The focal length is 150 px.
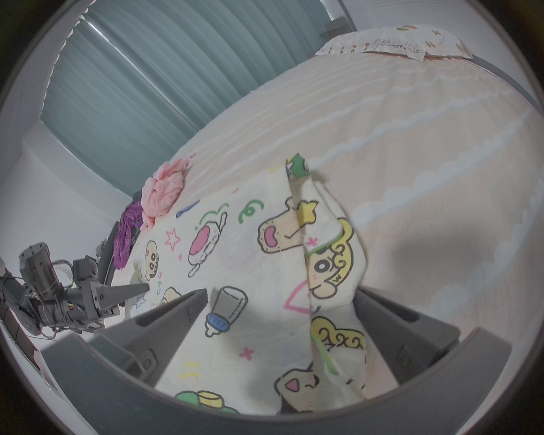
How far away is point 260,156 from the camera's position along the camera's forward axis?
0.213m

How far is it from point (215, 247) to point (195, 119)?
1682 mm

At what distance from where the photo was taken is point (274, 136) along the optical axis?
0.227 m

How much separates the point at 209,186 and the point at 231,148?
109mm

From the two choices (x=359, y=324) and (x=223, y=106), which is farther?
(x=223, y=106)

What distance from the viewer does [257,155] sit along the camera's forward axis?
222mm

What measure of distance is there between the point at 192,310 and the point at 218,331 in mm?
26

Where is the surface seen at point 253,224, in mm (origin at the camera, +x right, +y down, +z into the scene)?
(-14, 5, 109)

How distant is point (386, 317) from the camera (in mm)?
46

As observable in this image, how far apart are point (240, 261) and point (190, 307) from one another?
4.4cm

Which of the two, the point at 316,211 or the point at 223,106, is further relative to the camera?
the point at 223,106

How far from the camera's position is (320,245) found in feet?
0.289

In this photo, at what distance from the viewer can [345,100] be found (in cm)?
18.3

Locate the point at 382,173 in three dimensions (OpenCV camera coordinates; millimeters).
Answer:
(93, -37, 103)

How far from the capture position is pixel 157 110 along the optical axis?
1032 mm

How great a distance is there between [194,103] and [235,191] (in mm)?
1620

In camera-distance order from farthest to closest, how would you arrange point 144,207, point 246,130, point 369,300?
point 144,207, point 246,130, point 369,300

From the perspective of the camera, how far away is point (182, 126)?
123.7 centimetres

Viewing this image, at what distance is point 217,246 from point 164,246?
84 mm

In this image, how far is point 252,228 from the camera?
108 mm

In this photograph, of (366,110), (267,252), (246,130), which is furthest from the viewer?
(246,130)

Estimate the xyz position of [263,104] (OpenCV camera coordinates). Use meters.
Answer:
(-0.027, -0.373, 0.407)

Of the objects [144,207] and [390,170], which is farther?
[144,207]
